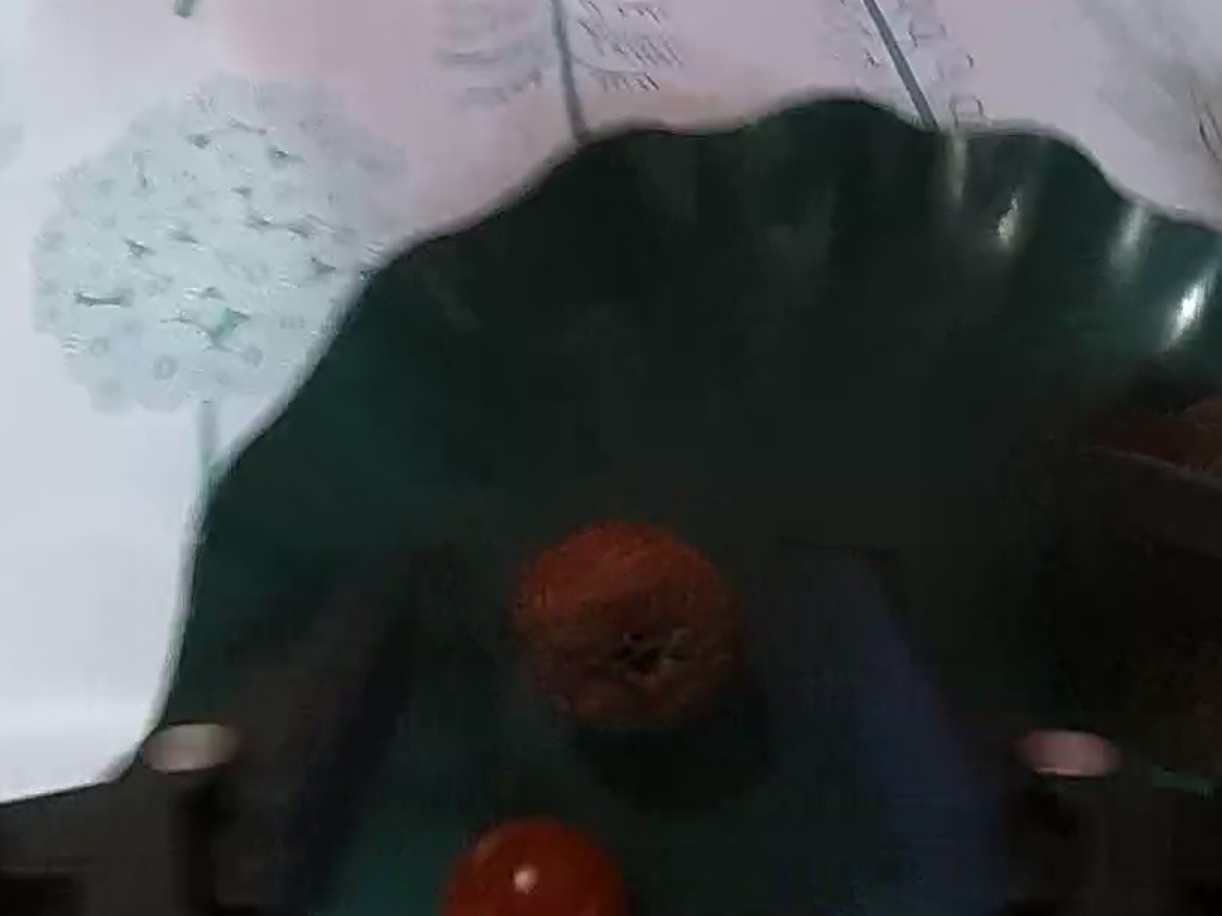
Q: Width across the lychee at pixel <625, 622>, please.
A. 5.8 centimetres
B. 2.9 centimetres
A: B
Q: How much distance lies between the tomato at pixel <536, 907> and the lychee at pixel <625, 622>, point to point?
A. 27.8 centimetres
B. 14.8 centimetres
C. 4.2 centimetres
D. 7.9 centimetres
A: C
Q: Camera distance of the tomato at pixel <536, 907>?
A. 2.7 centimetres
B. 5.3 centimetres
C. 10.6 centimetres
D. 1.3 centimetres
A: C
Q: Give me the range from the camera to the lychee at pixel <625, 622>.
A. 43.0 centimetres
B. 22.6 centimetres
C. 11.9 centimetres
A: C
